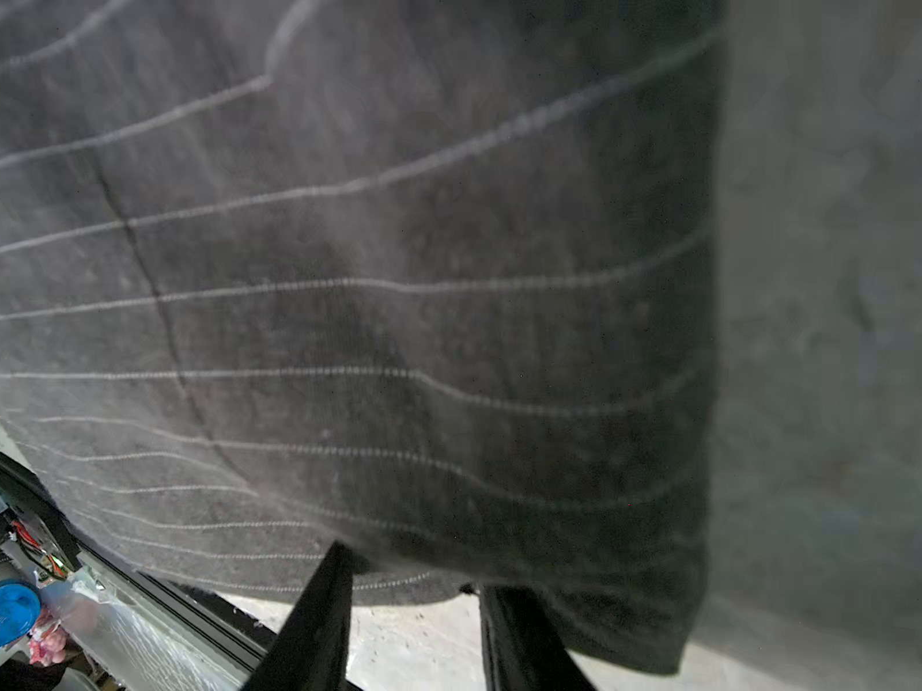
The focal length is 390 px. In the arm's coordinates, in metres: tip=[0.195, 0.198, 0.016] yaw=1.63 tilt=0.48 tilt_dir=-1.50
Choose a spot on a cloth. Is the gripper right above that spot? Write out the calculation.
Cloth: at (291, 176)
Where the gripper would land: (406, 561)
Error right in the picture ≈ -0.011 m
Error up in the picture ≈ 0.083 m
Picture right, in the arm's axes = (cos(yaw), sin(yaw)) = (cos(1.63), sin(1.63)) = (-0.059, 0.998)
Picture up, in the arm's axes = (-sin(yaw), cos(yaw)) = (-0.998, -0.059)
Move = error right × picture right + error up × picture up = -0.011 × (-0.059, 0.998) + 0.083 × (-0.998, -0.059) = (-0.082, -0.016) m
Target = tip + move = (0.195, 0.198) + (-0.082, -0.016) = (0.113, 0.182) m
Distance to move = √((-0.082)² + (-0.016)²) = 0.084 m
Lined up (within 0.02 m)? 0.084 ≥ 0.02, so no
